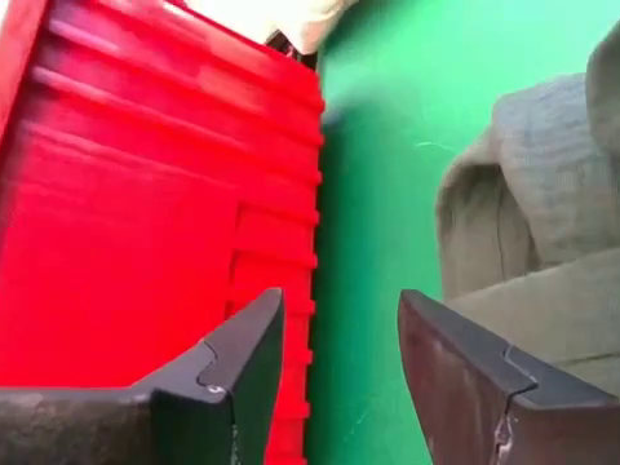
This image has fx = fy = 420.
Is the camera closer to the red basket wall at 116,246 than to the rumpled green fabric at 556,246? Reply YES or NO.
NO
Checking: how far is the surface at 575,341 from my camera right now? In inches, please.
4.6in
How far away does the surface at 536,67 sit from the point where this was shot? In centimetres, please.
20.7cm
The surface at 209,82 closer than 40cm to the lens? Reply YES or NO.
YES
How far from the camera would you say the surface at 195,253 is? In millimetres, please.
233mm
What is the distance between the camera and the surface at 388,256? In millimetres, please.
264mm
